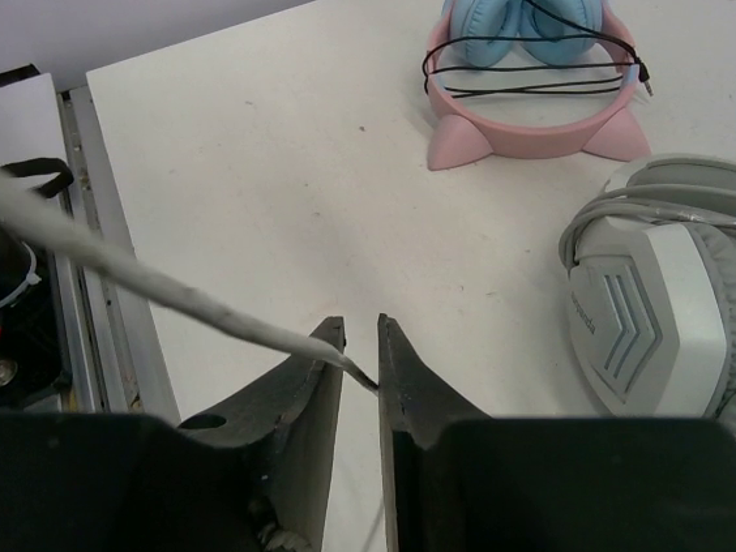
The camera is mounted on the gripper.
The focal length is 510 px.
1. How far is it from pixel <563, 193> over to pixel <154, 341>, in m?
0.307 metres
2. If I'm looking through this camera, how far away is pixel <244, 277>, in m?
0.357 metres
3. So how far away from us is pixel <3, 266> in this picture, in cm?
33.6 centimetres
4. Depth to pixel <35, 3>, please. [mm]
511 millimetres
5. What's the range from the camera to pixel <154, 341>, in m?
0.339 metres
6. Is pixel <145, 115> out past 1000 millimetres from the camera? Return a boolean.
False
